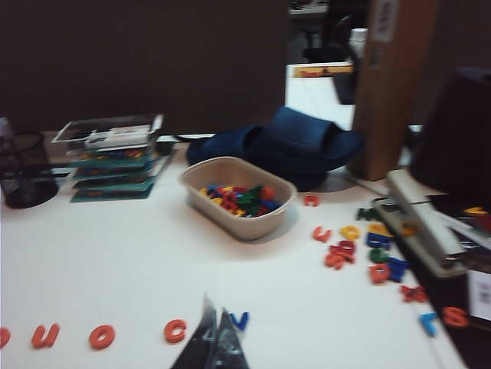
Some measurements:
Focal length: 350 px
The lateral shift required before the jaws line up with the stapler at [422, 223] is 8.4 in right.
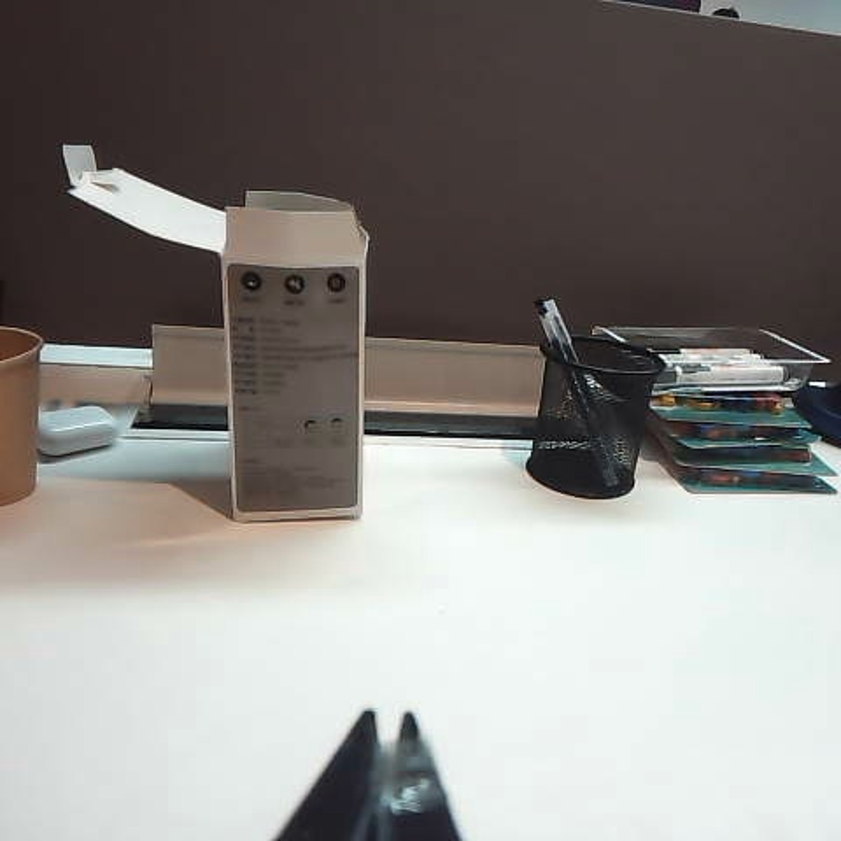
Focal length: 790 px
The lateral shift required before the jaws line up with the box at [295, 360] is 3.6 in left.
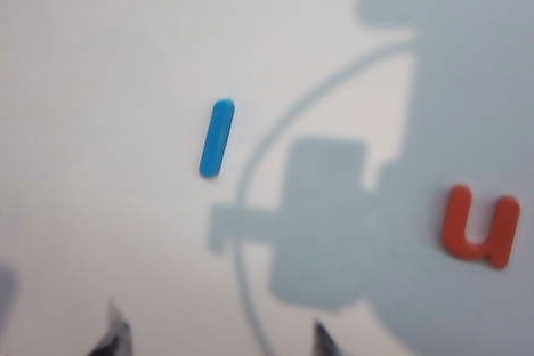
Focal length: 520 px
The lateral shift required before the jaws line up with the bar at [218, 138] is 0.5 in left.
